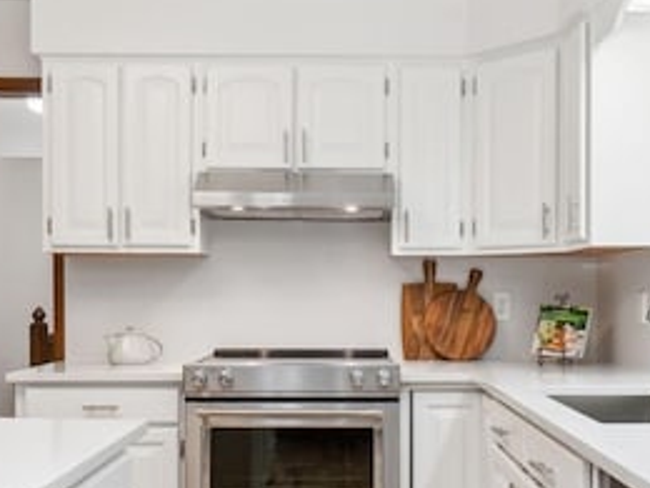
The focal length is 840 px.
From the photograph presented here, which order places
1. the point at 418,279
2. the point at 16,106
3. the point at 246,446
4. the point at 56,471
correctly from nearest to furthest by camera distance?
the point at 56,471, the point at 246,446, the point at 418,279, the point at 16,106

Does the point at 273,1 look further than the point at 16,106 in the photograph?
No

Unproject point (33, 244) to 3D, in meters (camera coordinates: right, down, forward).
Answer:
(-2.42, 0.02, 7.12)

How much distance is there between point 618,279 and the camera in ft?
10.9

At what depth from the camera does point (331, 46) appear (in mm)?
3372

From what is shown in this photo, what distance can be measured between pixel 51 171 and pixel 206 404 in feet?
3.77

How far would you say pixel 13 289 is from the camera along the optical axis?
274 inches

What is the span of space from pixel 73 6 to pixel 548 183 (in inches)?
77.5

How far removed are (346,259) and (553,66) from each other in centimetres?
118

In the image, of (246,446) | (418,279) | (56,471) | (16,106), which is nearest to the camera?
(56,471)

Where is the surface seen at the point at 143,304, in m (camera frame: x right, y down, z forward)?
(-0.79, 0.27, 3.71)

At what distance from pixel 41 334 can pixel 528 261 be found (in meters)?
4.03

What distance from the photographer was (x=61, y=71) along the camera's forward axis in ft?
11.2

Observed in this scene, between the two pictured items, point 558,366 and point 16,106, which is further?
point 16,106

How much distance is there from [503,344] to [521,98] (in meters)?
1.06

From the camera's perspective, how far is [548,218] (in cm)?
309

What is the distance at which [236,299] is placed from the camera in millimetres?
3690

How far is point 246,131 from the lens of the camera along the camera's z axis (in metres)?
3.37

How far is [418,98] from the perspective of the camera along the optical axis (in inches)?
133

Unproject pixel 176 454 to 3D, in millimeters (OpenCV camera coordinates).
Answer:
(-543, 773, 3040)

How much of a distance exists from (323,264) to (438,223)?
593 mm

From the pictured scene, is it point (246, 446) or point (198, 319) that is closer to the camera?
point (246, 446)

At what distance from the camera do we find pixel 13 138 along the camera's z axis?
691cm
